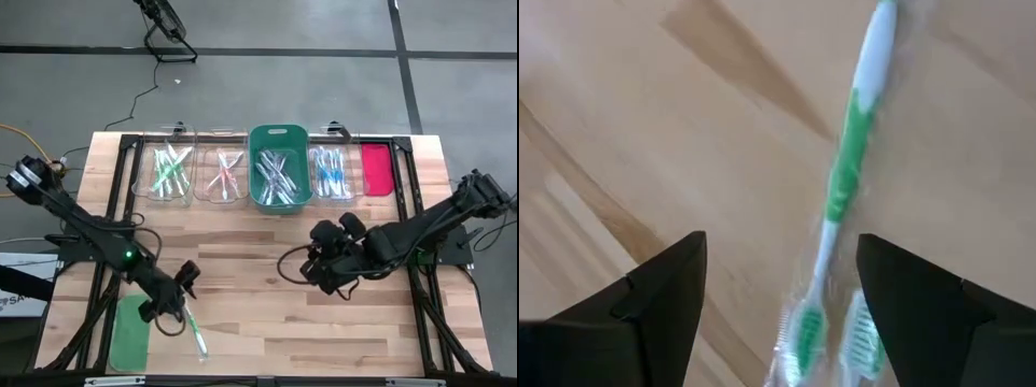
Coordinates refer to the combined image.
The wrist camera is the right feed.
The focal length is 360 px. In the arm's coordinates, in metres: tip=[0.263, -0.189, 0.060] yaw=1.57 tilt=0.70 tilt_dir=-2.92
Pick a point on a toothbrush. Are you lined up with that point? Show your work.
Toothbrush: pixel (851, 157)
Where the gripper would land if lowered straight down: (800, 274)
Error right in the picture ≈ 0.027 m
Error up in the picture ≈ 0.052 m
Picture right, in the arm's axes = (cos(yaw), sin(yaw)) = (cos(1.57), sin(1.57)) = (0.001, 1.000)
Picture up, in the arm's axes = (-sin(yaw), cos(yaw)) = (-1.000, 0.001)
Move = error right × picture right + error up × picture up = 0.027 × (0.001, 1.000) + 0.052 × (-1.000, 0.001) = (-0.052, 0.027) m
Goal = tip + move = (0.263, -0.189) + (-0.052, 0.027) = (0.211, -0.162) m
Length of the move = √((-0.052)² + 0.027²) = 0.059 m
Lined up (within 0.02 m)? 0.059 ≥ 0.02, so no
